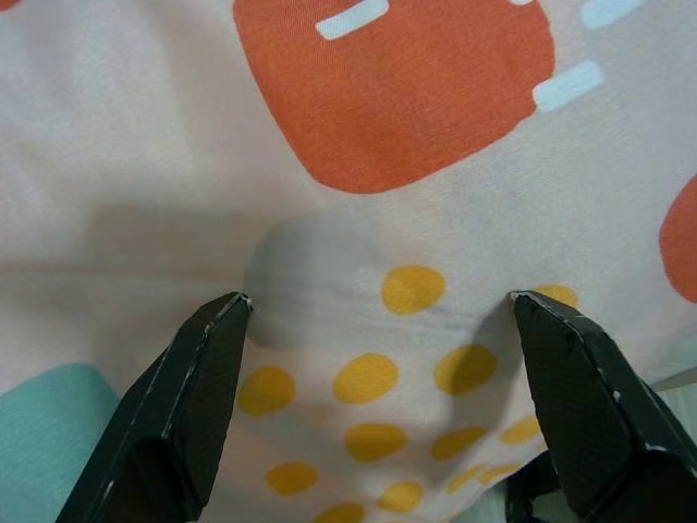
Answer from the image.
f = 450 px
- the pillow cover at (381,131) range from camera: 9.9 cm
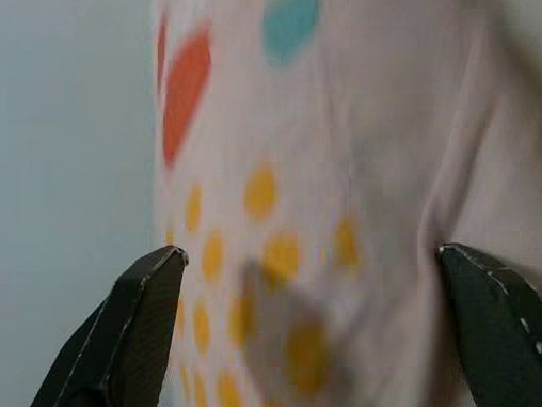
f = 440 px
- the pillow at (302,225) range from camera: 11.8 cm
